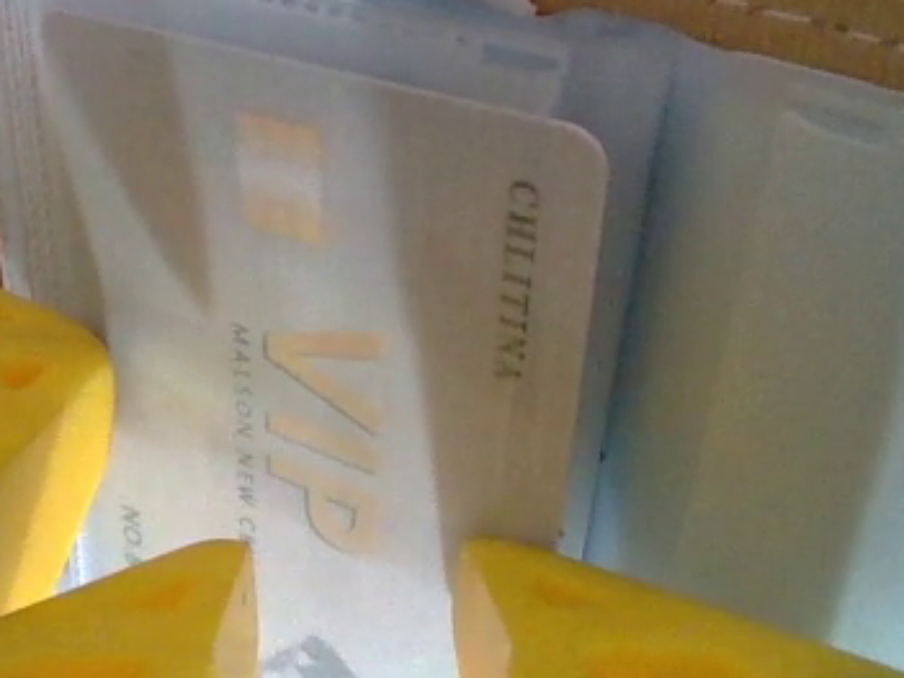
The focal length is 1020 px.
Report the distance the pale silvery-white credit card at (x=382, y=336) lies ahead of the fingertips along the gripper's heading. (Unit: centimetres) 0.6 centimetres.
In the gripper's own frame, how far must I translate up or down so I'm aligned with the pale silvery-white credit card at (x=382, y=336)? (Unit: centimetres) Up: 2.4 centimetres.
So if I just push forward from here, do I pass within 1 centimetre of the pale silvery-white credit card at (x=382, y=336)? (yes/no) No.
